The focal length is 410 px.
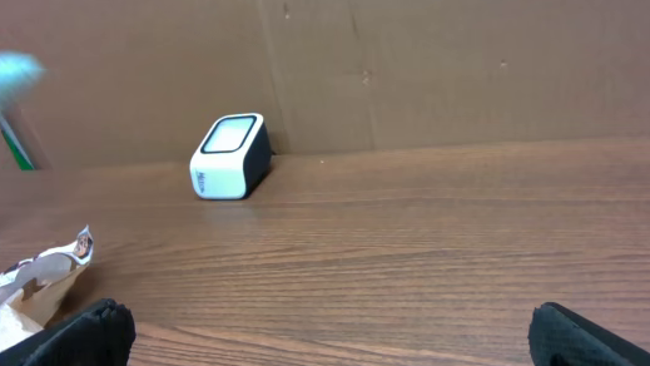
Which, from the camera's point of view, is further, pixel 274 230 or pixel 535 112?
pixel 535 112

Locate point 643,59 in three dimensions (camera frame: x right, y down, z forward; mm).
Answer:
(396, -153, 484)

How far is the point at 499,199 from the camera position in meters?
0.456

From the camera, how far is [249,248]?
1.536ft

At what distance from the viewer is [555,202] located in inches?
16.89

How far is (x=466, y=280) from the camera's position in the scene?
1.164 feet

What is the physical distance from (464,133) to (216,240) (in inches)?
15.00

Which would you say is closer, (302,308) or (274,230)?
(302,308)

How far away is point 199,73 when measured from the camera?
2.279ft

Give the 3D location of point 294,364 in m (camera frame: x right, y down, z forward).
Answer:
(-0.023, 0.138, 0.314)

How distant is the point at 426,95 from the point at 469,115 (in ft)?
0.224

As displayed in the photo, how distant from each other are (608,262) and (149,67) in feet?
2.397

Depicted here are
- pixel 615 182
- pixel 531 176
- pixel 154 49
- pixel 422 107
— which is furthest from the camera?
pixel 154 49

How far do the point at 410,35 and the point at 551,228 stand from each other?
315 mm

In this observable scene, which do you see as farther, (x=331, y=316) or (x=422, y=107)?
(x=422, y=107)

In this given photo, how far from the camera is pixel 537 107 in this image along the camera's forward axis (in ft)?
1.795

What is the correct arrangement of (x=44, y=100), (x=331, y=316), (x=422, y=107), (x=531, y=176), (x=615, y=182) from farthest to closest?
1. (x=44, y=100)
2. (x=422, y=107)
3. (x=531, y=176)
4. (x=615, y=182)
5. (x=331, y=316)

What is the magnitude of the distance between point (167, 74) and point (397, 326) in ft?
1.978

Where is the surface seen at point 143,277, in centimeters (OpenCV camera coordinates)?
(-20.2, 10.5, 46.0)

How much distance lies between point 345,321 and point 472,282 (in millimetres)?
116

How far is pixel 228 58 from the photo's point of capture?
66.2cm

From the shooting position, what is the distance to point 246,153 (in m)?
0.570

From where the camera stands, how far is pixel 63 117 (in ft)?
2.858
